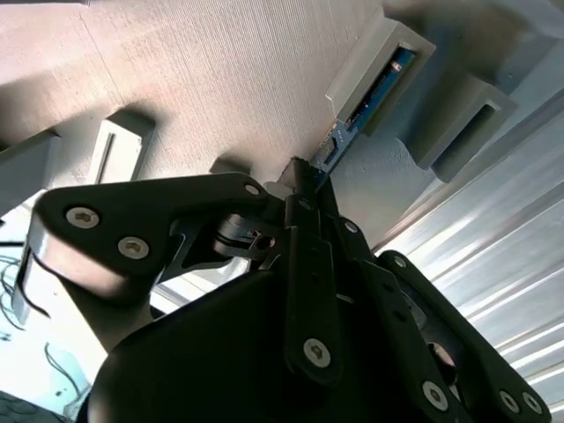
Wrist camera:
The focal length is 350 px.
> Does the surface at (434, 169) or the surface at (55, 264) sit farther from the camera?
The surface at (434, 169).
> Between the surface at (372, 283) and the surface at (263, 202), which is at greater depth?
The surface at (263, 202).
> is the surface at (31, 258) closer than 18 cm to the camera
Yes.
